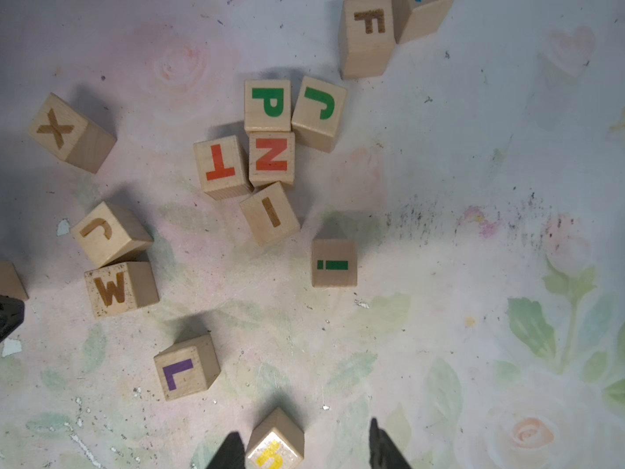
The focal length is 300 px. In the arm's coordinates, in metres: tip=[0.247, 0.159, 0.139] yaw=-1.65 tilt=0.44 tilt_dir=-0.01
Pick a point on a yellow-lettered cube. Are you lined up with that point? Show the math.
Yellow-lettered cube: at (274, 449)
Where the gripper would land: (305, 339)
Gap right in the picture: about -0.020 m
Gap up in the picture: about -0.063 m
Picture right, in the arm's axes = (cos(yaw), sin(yaw)) = (cos(-1.65), sin(-1.65)) = (-0.079, -0.997)
Picture up, in the arm's axes = (-sin(yaw), cos(yaw)) = (0.997, -0.079)
Move = gap right * picture right + gap up * picture up = -0.020 * (-0.079, -0.997) + (-0.063) * (0.997, -0.079) = (-0.061, 0.025) m
Goal = tip + move = (0.247, 0.159) + (-0.061, 0.025) = (0.186, 0.184) m
Distance to move = sqrt((-0.061)^2 + 0.025^2) = 0.066 m
Lined up (within 0.02 m)? 0.066 >= 0.02, so no
